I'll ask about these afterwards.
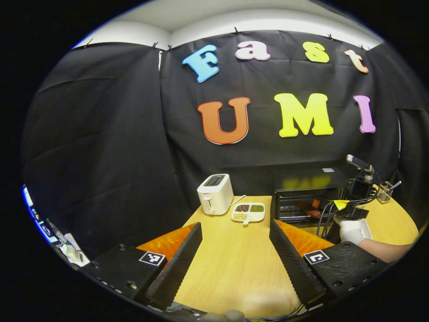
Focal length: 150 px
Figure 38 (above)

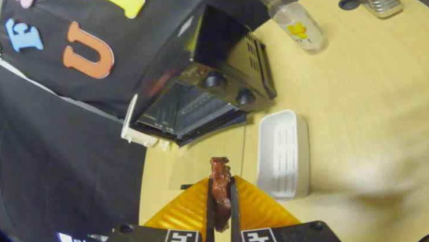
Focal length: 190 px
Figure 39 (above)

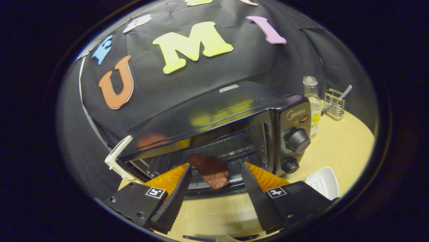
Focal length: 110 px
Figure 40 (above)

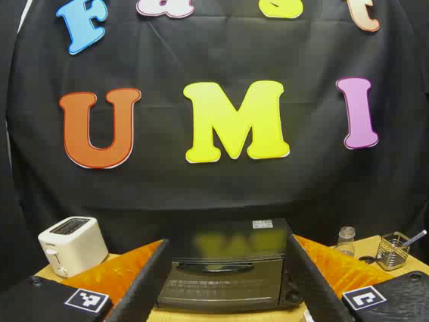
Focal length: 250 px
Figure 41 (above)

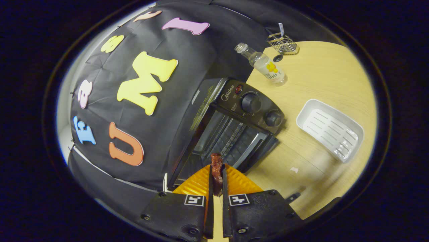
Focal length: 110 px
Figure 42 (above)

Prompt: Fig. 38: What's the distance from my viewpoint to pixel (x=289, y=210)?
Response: It's about 50.4 cm away.

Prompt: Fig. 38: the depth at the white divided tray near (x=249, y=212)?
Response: Its depth is about 60.0 cm.

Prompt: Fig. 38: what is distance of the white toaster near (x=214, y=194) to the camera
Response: The white toaster near (x=214, y=194) sits about 61.9 cm away.

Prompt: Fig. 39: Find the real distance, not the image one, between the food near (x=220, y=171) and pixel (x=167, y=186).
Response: Best guess: 58.3 cm.

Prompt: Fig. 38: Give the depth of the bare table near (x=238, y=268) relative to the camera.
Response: I'd estimate 32.0 cm.

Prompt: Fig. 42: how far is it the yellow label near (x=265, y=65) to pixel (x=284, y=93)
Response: Roughly 11.6 cm in a straight line.

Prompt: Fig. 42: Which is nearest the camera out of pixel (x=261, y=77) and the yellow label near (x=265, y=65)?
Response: The yellow label near (x=265, y=65), by the look of it.

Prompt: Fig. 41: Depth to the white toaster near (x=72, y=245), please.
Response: It's about 53.3 cm away.

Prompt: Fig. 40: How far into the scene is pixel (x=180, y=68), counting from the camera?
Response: That's 42.9 cm.

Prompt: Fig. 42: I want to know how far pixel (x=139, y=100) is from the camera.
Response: It's about 48.6 cm away.

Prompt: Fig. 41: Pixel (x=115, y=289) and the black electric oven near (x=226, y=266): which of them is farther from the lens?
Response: The farther one is the black electric oven near (x=226, y=266).

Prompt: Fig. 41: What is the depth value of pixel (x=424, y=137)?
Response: 76.2 cm.

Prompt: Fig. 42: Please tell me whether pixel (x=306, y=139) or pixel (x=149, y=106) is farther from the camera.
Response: Pixel (x=149, y=106).

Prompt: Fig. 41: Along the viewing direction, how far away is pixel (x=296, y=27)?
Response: Around 75.1 cm.

